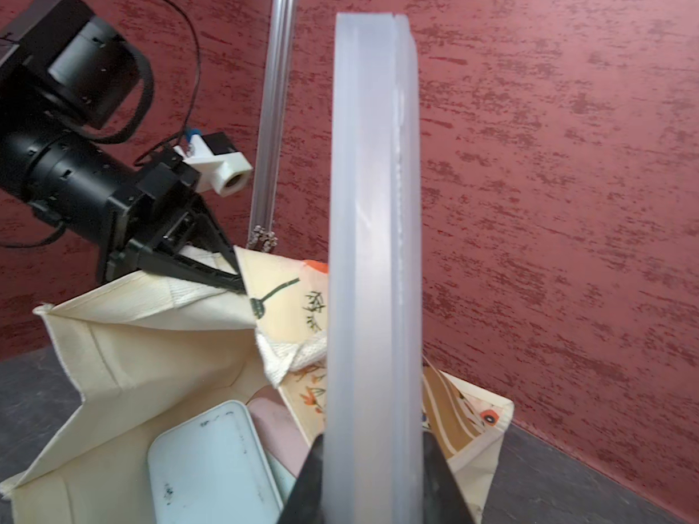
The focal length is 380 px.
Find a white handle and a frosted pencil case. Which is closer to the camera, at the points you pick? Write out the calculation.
White handle: pixel (299, 353), depth ≈ 22.2 cm
Frosted pencil case: pixel (373, 204), depth ≈ 7.8 cm
Comparison: 7.8 < 22.2
Closer to the camera: frosted pencil case
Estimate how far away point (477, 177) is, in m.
0.586
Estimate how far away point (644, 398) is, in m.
0.502
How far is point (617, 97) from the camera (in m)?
0.472
